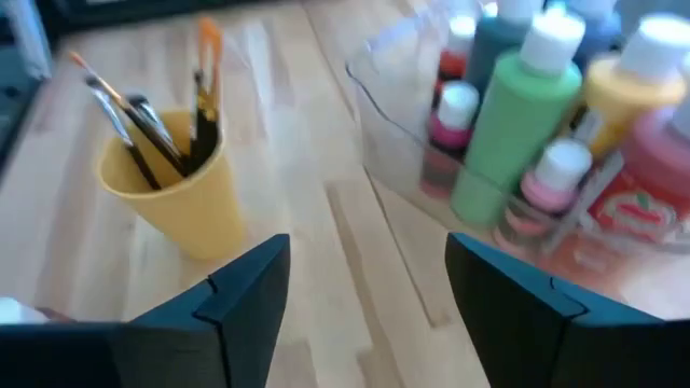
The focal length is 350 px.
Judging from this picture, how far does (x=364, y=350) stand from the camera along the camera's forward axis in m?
0.247

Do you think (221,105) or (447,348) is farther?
(221,105)

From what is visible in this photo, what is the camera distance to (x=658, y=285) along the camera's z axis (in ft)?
0.874

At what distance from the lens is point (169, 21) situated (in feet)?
1.849

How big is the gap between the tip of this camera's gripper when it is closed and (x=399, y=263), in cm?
18.6

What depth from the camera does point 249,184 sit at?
1.132 feet

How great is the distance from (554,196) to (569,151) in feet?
0.097

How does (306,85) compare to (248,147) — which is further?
(306,85)

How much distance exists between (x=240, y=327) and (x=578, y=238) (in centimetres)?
22.7

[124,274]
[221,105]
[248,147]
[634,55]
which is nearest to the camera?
[634,55]

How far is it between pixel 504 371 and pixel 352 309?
195 millimetres

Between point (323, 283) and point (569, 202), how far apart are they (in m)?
0.182

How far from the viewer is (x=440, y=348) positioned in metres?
0.246

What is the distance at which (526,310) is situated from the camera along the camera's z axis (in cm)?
7.0

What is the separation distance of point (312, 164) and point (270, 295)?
0.280 m

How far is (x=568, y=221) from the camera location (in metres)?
0.222

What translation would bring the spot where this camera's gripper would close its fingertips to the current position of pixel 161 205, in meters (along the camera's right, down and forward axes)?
(-0.122, -0.011, 0.105)

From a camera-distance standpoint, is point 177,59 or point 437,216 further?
point 177,59

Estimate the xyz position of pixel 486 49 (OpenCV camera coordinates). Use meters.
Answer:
(0.101, -0.102, 0.248)

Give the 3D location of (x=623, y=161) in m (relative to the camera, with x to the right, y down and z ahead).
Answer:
(0.143, -0.016, 0.178)

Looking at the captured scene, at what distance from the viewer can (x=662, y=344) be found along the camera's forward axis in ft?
0.146

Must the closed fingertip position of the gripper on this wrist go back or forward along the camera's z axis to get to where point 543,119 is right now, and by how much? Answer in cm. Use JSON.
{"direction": "forward", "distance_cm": 9.7}

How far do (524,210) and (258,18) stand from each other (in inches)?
19.69

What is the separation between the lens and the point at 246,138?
1.266ft

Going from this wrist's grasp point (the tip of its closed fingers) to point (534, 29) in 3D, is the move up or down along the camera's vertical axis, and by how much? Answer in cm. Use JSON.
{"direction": "up", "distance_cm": 10.7}

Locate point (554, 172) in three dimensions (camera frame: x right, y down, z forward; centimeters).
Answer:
(12.9, -1.2, 21.3)

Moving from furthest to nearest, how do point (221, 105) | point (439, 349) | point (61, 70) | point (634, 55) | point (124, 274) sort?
point (61, 70), point (221, 105), point (124, 274), point (439, 349), point (634, 55)
